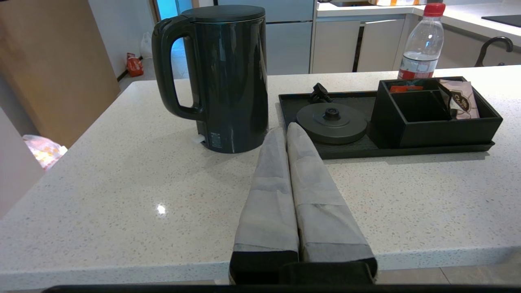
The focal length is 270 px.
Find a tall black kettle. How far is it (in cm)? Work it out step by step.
Location: (222, 77)
Edge pixels: (157, 81), (266, 78)
Size in pixels = √((266 − 157)² + (81 − 78)²) = 109 px
Physical size ≈ 17.3 cm
Distance from the camera = focal length × physical size ÷ size in pixels = 270 × 17.3 ÷ 109 = 42.9 cm
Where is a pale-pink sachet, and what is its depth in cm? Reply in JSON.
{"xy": [462, 102], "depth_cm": 47.5}
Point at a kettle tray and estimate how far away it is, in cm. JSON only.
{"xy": [357, 151], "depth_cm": 45.7}
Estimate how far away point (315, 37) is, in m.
1.86
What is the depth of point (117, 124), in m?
0.58
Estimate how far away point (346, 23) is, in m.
1.83
